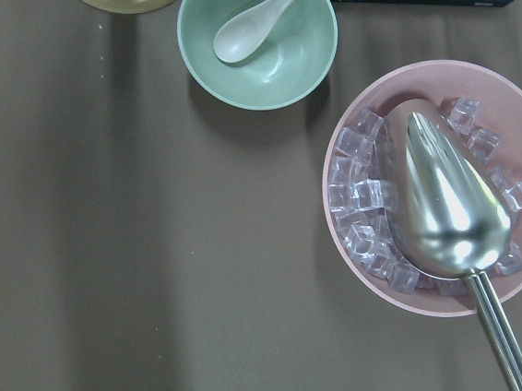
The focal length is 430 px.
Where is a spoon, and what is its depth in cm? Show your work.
Position in the image: (450, 220)
Edge pixels: (430, 275), (508, 216)
Apparent size = sqrt((508 - 430)**2 + (275 - 216)**2) = 98 px
Physical size ~ 7.5 cm
Depth = focal length * physical size / apparent size = 430 * 7.5 / 98 = 32.9 cm
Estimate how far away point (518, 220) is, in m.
0.368
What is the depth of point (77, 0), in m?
0.399
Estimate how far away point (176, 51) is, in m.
0.407
